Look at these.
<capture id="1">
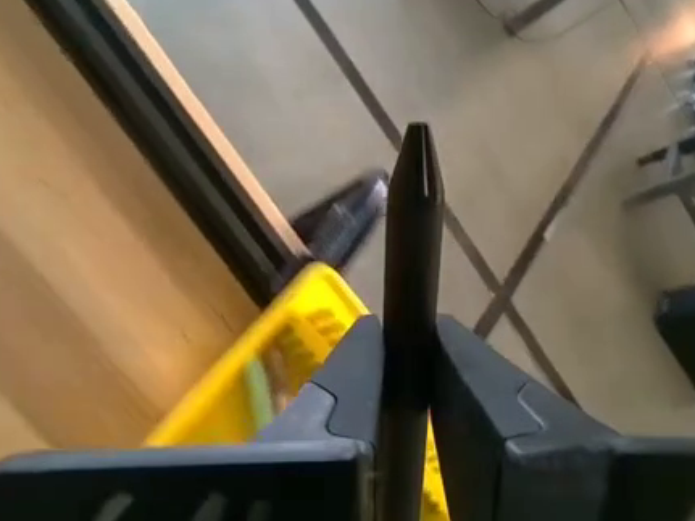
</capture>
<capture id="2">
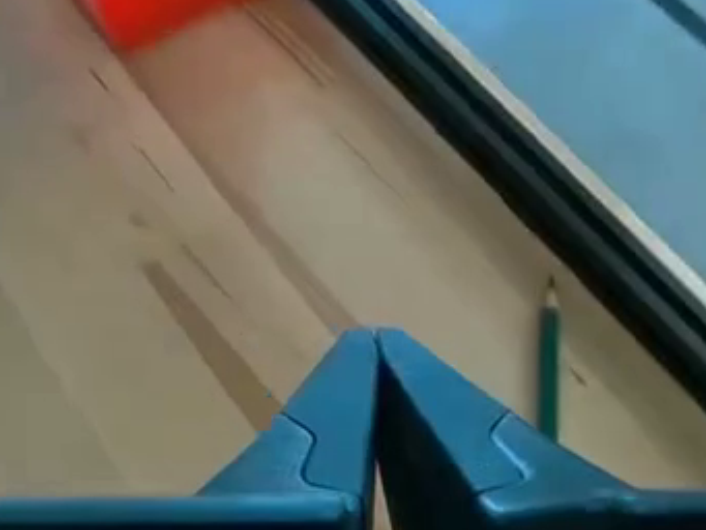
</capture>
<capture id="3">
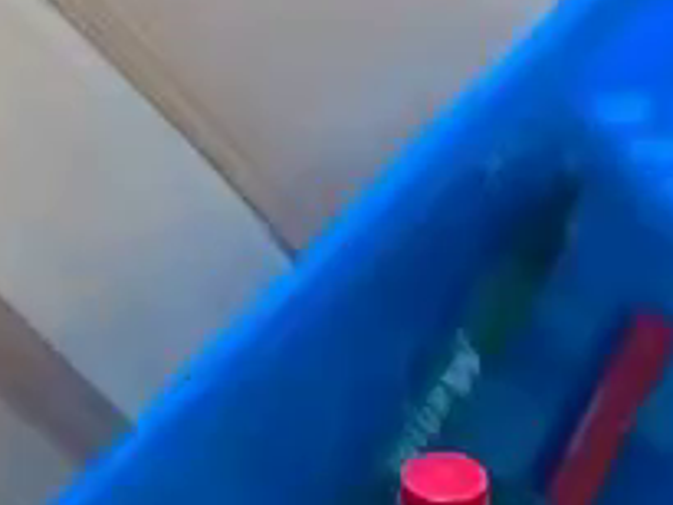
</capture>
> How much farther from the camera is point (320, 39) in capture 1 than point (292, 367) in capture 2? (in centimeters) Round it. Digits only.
141
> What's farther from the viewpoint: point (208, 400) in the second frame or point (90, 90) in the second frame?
point (90, 90) in the second frame
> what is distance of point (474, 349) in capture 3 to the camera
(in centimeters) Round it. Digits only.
16
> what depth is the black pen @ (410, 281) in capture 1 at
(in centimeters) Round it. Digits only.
9
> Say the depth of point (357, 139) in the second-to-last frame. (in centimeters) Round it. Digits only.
29
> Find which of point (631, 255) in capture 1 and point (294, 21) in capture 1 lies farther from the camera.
point (631, 255) in capture 1
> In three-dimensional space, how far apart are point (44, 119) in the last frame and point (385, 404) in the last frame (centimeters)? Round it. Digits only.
6
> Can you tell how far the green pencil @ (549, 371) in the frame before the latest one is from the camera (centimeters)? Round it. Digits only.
26
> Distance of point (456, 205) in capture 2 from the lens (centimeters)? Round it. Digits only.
29
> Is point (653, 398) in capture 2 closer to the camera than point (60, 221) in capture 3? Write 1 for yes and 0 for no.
0
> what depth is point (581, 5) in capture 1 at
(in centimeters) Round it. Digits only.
300
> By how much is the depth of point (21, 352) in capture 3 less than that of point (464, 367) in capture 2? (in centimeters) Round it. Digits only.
10
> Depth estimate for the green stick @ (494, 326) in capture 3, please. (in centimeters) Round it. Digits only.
16
